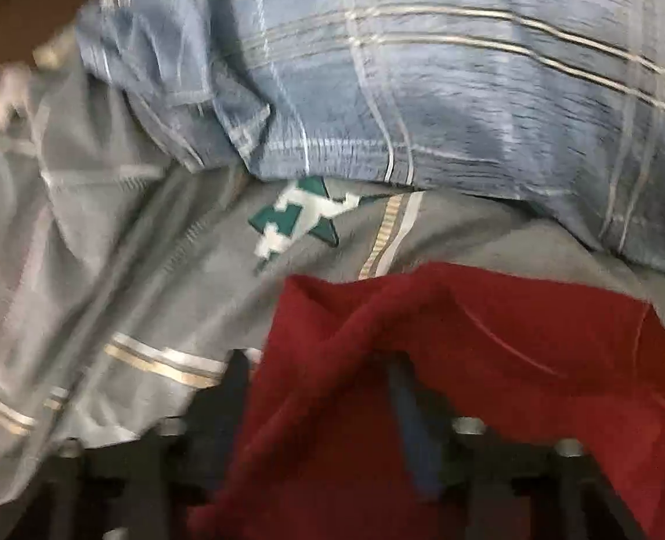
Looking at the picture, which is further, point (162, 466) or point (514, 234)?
point (514, 234)

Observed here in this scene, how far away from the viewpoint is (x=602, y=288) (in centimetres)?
14.6

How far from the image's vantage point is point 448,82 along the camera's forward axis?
5.81 inches

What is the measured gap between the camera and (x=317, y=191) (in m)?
0.239

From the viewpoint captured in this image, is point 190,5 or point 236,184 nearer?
point 190,5

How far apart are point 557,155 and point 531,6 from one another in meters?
0.071

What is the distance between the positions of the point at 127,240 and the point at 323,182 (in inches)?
5.65

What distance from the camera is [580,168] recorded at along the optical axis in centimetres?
13.7

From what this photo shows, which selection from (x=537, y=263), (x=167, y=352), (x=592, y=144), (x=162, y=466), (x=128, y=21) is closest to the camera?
(x=162, y=466)

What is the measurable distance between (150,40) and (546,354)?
0.333 m

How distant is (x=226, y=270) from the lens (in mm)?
228

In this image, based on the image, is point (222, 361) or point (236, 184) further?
point (236, 184)

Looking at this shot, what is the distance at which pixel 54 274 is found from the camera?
0.636ft

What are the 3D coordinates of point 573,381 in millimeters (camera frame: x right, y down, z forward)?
(95, 44, 112)

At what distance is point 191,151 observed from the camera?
24.2 centimetres

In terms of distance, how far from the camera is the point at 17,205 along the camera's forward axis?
0.193 m

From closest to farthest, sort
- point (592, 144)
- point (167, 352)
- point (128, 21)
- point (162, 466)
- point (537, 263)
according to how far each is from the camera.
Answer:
point (162, 466), point (592, 144), point (537, 263), point (167, 352), point (128, 21)

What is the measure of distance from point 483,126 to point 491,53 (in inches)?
1.47

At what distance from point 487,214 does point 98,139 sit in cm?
27.6

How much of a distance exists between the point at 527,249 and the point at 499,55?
97 mm

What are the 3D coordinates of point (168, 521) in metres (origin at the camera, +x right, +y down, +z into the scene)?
(-0.028, 0.044, 0.046)

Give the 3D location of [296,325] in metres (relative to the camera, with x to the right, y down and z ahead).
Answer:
(-0.014, 0.022, 0.140)

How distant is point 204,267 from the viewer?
23.6cm
